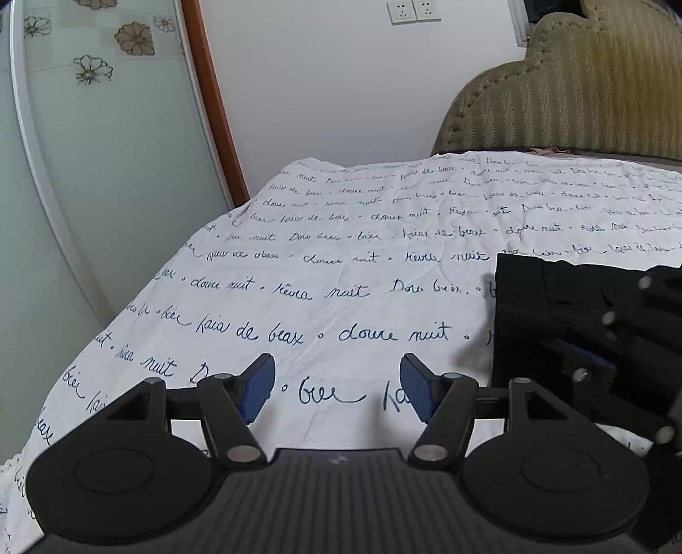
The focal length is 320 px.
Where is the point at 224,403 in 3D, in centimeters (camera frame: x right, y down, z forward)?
(-3.2, 3.4, 8.3)

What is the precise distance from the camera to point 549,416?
0.07m

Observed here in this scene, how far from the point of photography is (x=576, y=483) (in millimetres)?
40

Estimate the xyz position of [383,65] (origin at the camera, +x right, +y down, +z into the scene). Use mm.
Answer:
(155, -751, 903)

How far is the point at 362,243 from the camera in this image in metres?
0.42

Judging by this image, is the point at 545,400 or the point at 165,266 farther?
the point at 165,266

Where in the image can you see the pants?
(529, 315)

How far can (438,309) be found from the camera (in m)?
0.28

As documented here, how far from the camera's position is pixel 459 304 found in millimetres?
285

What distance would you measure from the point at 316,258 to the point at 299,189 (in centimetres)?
29.7

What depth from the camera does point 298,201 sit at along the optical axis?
0.60 meters

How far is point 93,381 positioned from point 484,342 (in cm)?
38.4

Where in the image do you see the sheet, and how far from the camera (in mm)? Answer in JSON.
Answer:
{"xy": [341, 264], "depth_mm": 384}

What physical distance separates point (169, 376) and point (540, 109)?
49.31 inches

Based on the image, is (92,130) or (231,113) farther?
(231,113)

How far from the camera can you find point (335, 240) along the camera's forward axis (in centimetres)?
44.1

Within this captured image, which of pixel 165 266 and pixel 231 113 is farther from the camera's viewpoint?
pixel 231 113

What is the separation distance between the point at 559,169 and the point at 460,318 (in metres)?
0.55

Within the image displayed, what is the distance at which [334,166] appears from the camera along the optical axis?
0.76 meters
